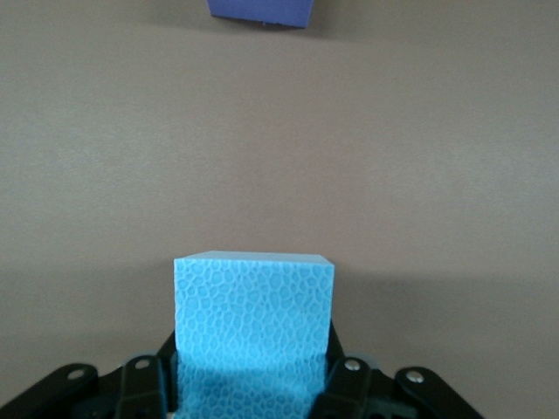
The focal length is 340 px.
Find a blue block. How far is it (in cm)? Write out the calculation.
Position in the image: (253, 313)
Edge pixels: (175, 335), (327, 335)
Size in the image = 327 - 175 = 152 px
True size ≈ 5.5 cm
Distance from the camera = focal length · true size / size in the image = 340 · 5.5 / 152 = 12.3 cm
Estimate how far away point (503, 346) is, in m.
0.20
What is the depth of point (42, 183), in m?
0.19
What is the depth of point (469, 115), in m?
0.21
